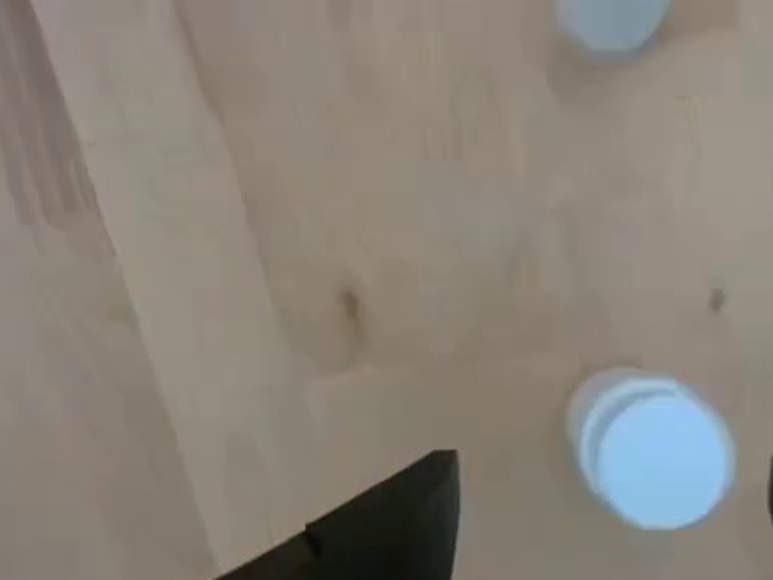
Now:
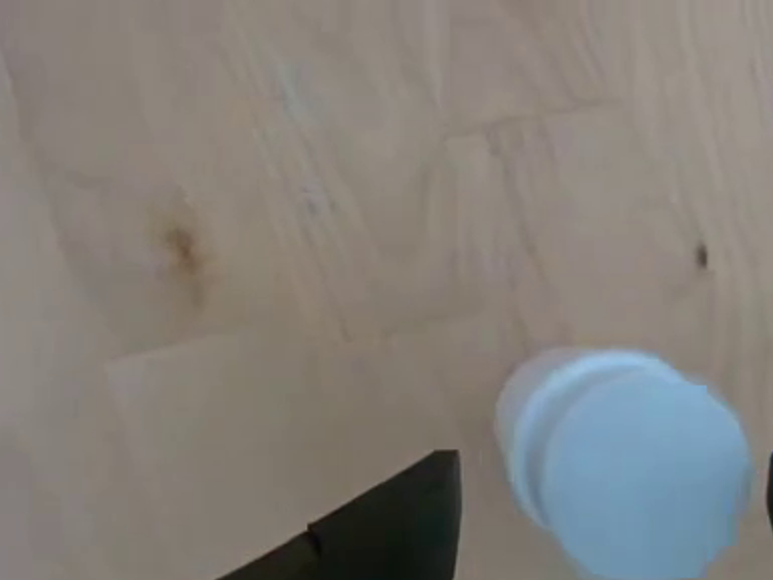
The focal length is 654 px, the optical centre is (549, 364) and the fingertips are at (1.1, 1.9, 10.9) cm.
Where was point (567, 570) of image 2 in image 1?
[617, 540]
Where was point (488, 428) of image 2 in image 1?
[561, 430]
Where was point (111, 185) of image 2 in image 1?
[305, 263]
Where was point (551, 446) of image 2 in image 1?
[603, 446]
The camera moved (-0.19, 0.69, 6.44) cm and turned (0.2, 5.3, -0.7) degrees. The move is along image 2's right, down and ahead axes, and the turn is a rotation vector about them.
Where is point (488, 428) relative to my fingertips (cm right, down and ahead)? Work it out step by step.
In image 1: (561, 430)
Lens distortion: small
Corrected for the turn = (561, 430) rotated by (-0.2, -5.3, 0.7) degrees = (500, 432)
Shift in x = 500 - 488 = 12 px
Pixels from centre = 500 - 549 = -49 px
Depth = (focal length * move right - pixels from centre * move ahead) / shift = (654 * (-0.19) - (-49) * 6.44) / 12 = (-124.26 - (-315.56)) / 12 = 191.3 / 12 = 15.9 cm
Right of the camera = (x - centre x) * depth / focal length = (488 - 549) * 15.9 / 654 = -1.5 cm
Down from the camera = (y - centre y) * depth / focal length = (428 - 364) * 15.9 / 654 = 1.6 cm
From the fingertips = (right, down, depth) - fingertips = (-1.5, 1.6, 15.9) - (1.1, 1.9, 10.9) = (-2.6, -0.3, 5.0) cm
Between the fingers? no
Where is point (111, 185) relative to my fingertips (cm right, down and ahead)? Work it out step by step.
In image 1: (305, 263)
Lens distortion: small
Corrected for the turn = (305, 263) rotated by (-0.2, -5.3, 0.7) degrees = (235, 258)
Shift in x = 235 - 111 = 124 px
Pixels from centre = 235 - 549 = -314 px
Depth = (focal length * move right - pixels from centre * move ahead) / shift = (654 * (-0.19) - (-314) * 6.44) / 124 = (-124.26 - (-2022.16)) / 124 = 1897.9 / 124 = 15.3 cm
Right of the camera: about -10.4 cm
Down from the camera: about -4.3 cm
From the fingertips = (right, down, depth) - fingertips = (-10.4, -4.3, 15.3) - (1.1, 1.9, 10.9) = (-11.5, -6.2, 4.4) cm
Between the fingers? no
